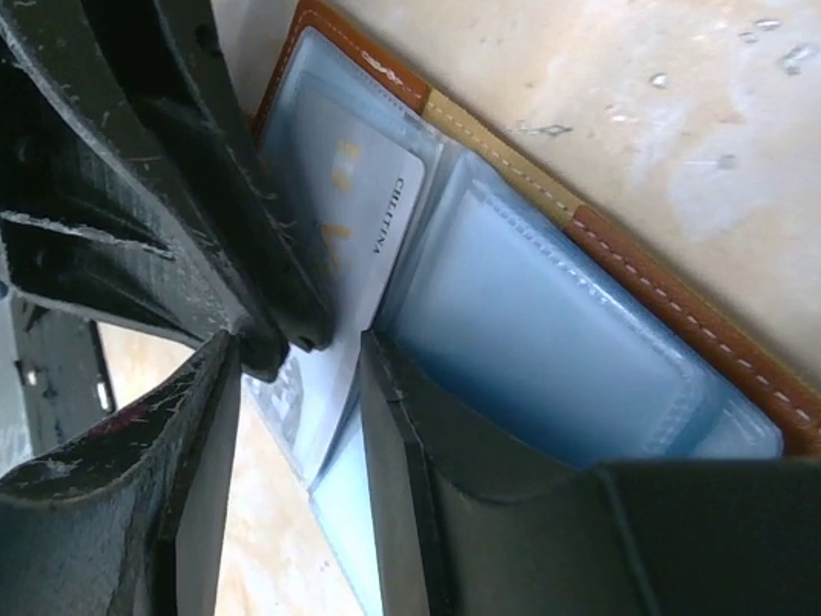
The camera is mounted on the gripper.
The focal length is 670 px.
how far till the fingertips are even with the white credit card located at (349, 177)
approx. 1.3 inches
What lateral offset do the fingertips have to make up to be aligned with the white credit card located at (349, 177)?
right by 0.4 inches
